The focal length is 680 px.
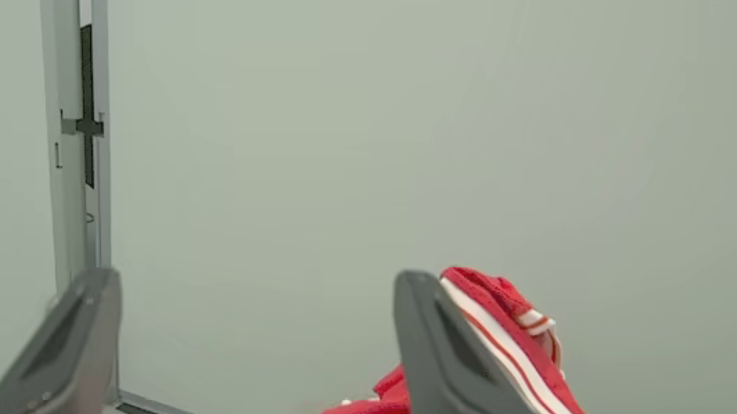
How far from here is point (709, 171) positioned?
0.70 metres

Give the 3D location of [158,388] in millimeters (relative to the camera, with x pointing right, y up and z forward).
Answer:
(-306, -268, 950)

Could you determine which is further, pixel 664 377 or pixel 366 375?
pixel 366 375

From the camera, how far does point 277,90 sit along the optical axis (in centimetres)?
80.0

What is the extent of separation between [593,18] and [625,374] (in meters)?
0.36

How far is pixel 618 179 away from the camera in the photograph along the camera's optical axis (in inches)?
28.51

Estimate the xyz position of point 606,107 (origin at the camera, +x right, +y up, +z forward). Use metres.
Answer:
(0.224, 0.095, 0.714)

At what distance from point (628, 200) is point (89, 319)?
70.3cm

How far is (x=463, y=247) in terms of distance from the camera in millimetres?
781

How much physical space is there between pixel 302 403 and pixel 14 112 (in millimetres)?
520

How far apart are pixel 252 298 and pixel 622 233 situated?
43.2 cm

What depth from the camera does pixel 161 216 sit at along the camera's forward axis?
2.894ft

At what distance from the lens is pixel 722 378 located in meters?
0.74

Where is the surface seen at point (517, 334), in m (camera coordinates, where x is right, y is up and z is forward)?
(0.084, -0.074, 0.407)

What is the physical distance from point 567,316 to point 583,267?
57 millimetres

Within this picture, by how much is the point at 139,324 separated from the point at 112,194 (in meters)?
0.19

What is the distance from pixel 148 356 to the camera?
94.2 cm

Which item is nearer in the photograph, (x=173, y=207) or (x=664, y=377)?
(x=664, y=377)

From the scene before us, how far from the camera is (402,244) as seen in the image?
800 millimetres

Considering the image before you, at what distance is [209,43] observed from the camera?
807 mm
